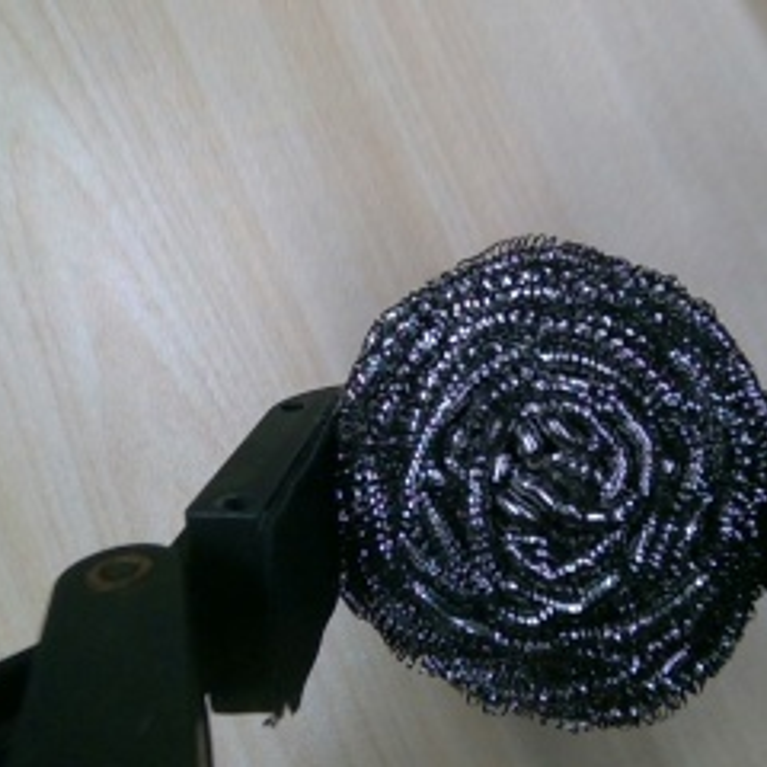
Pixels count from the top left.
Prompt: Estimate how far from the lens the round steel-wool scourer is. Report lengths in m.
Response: 0.079 m.

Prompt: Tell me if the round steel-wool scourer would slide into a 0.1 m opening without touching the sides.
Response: Yep.

